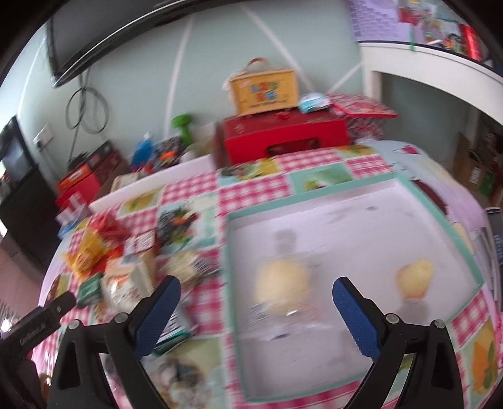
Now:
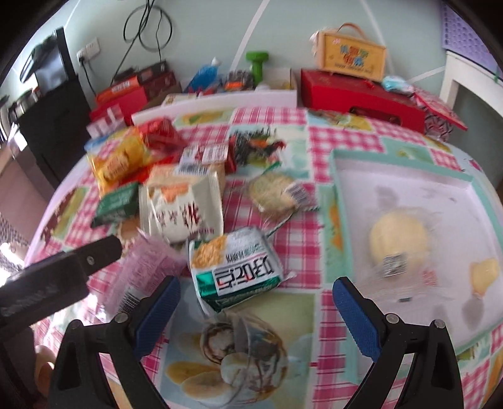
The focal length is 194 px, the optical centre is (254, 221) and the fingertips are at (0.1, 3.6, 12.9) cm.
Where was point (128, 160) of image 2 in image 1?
[91, 254]
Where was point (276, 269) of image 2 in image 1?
[182, 325]
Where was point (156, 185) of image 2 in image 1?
[110, 276]
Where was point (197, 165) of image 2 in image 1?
[133, 254]
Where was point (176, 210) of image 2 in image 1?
[124, 292]
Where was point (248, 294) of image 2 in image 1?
[171, 342]
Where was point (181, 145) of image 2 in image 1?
[127, 233]
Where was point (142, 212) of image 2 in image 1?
[106, 296]
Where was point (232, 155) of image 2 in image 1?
[158, 239]
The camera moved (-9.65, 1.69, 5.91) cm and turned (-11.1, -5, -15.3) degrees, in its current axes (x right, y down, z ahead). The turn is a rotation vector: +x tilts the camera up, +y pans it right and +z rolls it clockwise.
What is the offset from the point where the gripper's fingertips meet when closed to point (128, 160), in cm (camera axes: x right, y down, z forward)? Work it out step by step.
In image 1: (91, 254)
Lens distortion: too large to triangulate
Depth: about 21.9 cm
Right of the camera: about -17.8 cm
Down from the camera: about -8.5 cm
From the fingertips = (right, down, depth) - fingertips = (-17.8, -8.5, 21.9) - (0.1, 3.6, 12.9) = (-17.9, -12.1, 9.0) cm
If I closed now, would that point be between the fingertips? no
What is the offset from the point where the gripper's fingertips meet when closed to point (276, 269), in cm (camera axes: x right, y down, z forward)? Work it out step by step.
In image 1: (182, 325)
Lens distortion: too large to triangulate
Depth: about 13.4 cm
Right of the camera = (x - centre x) * depth / focal length = (276 - 254) * 13.4 / 194 = 1.5 cm
Down from the camera = (y - centre y) * depth / focal length = (269 - 221) * 13.4 / 194 = 3.3 cm
From the fingertips = (right, down, depth) - fingertips = (1.5, 3.3, 13.4) - (0.1, 3.6, 12.9) = (1.4, -0.3, 0.5) cm
If I closed now, would that point be between the fingertips? maybe
